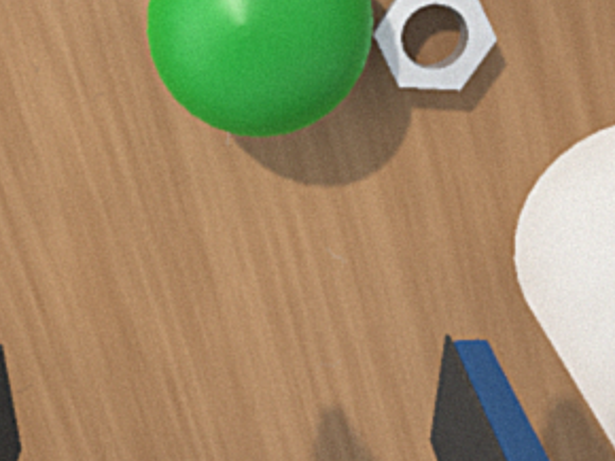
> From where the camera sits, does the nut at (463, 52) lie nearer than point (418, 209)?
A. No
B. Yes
B
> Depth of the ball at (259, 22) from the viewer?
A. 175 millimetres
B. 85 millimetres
A
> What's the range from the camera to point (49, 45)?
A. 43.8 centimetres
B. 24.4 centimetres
B
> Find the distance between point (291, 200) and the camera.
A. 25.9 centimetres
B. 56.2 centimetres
A
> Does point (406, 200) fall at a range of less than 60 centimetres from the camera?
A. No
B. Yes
B
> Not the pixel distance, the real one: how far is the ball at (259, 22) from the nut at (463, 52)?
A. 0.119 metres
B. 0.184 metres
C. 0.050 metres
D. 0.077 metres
D
